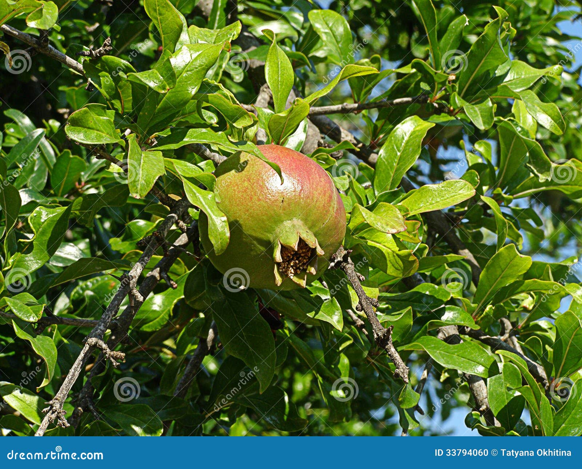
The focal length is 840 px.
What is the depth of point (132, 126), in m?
0.488
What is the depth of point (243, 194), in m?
0.450
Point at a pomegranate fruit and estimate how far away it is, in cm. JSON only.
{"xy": [276, 219], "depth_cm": 44.6}
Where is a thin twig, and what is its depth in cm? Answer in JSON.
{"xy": [106, 320], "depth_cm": 44.6}
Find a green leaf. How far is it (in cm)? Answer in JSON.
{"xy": [214, 142], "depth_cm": 45.8}
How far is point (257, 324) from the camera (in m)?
0.514
